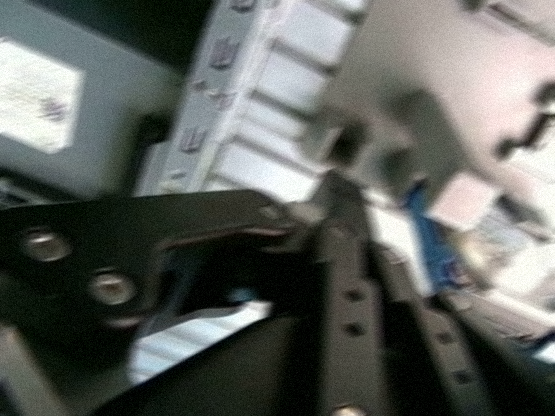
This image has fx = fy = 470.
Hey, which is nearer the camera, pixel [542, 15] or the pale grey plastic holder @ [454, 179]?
The closer one is the pale grey plastic holder @ [454, 179].
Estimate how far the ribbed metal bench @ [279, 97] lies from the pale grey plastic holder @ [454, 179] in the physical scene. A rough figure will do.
Estimated: 18 centimetres.
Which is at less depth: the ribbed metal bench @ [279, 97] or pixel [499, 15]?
Going with pixel [499, 15].
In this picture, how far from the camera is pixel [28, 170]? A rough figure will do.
It's 23 centimetres away.
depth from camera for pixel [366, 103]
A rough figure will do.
Estimated at 35 centimetres.
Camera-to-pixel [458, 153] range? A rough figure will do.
Depth: 24 centimetres.
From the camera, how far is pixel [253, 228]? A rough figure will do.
It's about 10 centimetres away.
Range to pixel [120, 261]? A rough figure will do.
Roughly 8 centimetres.
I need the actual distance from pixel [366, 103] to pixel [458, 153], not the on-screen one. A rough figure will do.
Roughly 12 centimetres.
